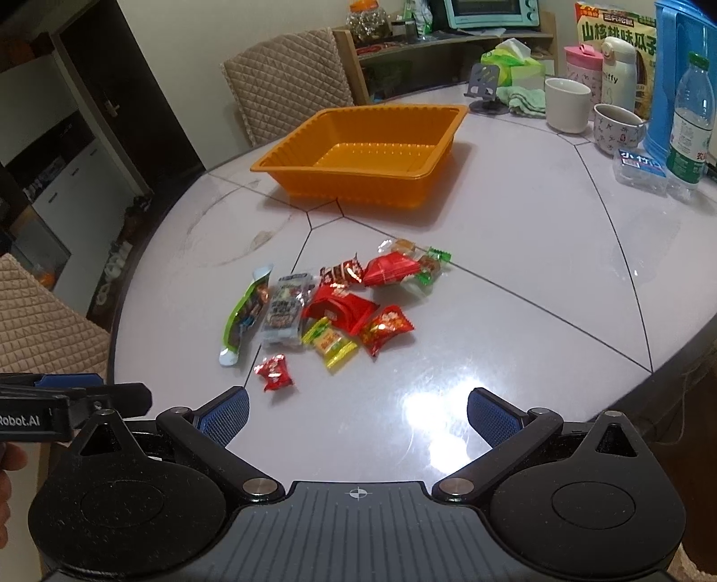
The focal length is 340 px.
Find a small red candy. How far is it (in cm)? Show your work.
Pixel: (392, 267)
Endpoints: (363, 277), (416, 260)
Size in pixels = √((416 - 363)² + (277 - 260)²) = 56 px
Real size ≈ 4.9 cm
Distance = focal length · real size / size in pixels = 340 · 4.9 / 56 = 29.8 cm
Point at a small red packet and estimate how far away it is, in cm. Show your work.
Pixel: (389, 324)
Endpoints: (363, 343), (404, 315)
Size in pixels = √((404 - 363)² + (343 - 315)²) = 50 px
Real size ≈ 4.4 cm
Distance = focal length · real size / size in pixels = 340 · 4.4 / 50 = 29.9 cm
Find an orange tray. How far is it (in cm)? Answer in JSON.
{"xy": [374, 154], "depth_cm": 50.4}
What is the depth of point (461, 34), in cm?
89.3
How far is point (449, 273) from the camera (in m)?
0.327
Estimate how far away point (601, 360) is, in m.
0.230
